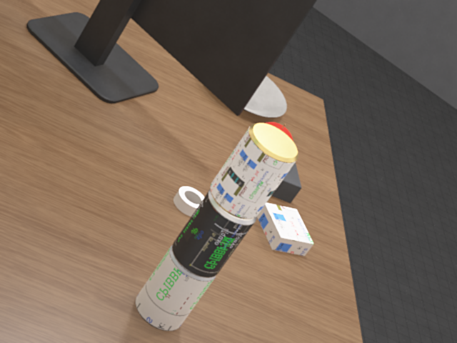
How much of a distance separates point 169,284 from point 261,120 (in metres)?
0.734

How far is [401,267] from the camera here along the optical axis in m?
3.991

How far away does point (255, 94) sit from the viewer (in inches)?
97.31

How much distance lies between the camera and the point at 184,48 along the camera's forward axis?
2.147 metres

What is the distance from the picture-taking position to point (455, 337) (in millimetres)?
3840

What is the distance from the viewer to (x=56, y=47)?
7.213 ft

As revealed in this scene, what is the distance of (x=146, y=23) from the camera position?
2176mm

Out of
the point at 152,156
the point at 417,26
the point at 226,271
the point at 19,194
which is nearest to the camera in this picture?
the point at 19,194

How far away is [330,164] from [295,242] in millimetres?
363

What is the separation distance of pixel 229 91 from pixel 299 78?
8.376 feet

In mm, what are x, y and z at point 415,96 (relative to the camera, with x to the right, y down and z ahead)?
(746, -297, 5091)

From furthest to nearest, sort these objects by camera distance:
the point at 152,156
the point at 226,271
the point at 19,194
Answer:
the point at 152,156, the point at 226,271, the point at 19,194

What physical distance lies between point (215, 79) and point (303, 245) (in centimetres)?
31.2

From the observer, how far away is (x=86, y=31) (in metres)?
2.212

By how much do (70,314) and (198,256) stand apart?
188 mm

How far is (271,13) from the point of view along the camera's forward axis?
204.8 cm

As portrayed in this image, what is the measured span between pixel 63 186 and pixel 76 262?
16.4 cm

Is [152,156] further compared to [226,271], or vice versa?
[152,156]

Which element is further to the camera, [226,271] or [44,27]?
[44,27]

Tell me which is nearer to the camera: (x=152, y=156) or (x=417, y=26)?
(x=152, y=156)

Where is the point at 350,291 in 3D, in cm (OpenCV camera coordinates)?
(20.2, 19.9, 211.5)

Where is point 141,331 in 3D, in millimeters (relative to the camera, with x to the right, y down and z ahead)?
(-120, 219, 1755)

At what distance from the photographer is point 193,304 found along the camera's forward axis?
5.792ft
